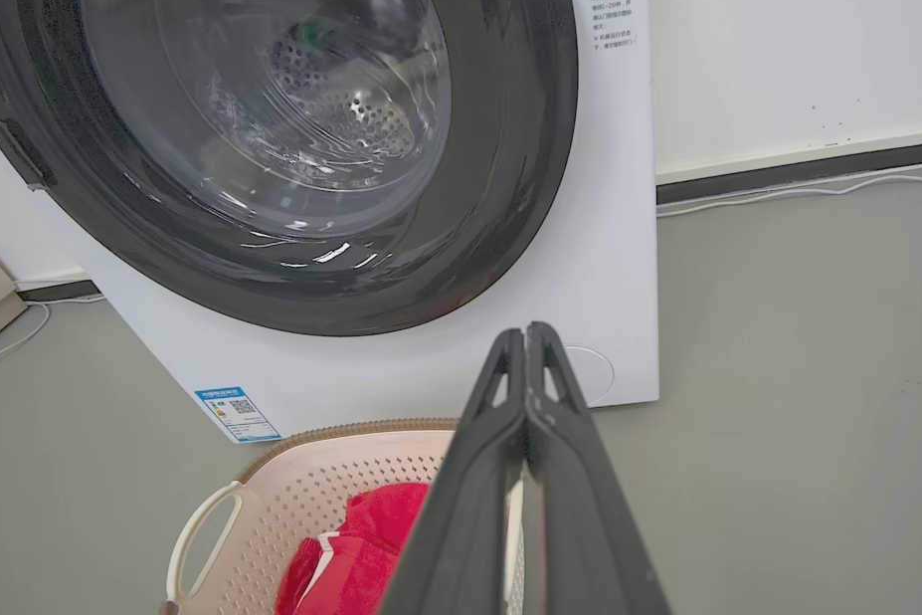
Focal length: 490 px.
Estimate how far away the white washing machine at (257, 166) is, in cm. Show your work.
Physical span ~ 59.5 cm
Opposite edges: (17, 170), (652, 160)
Span in the image = sqrt((652 - 17)**2 + (170 - 160)**2) = 635 px
Distance = focal length * physical span / span in the image = 490 * 59.5 / 635 = 45.9 cm
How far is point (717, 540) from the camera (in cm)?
52.7
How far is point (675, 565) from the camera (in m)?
0.512
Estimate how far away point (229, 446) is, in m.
0.788
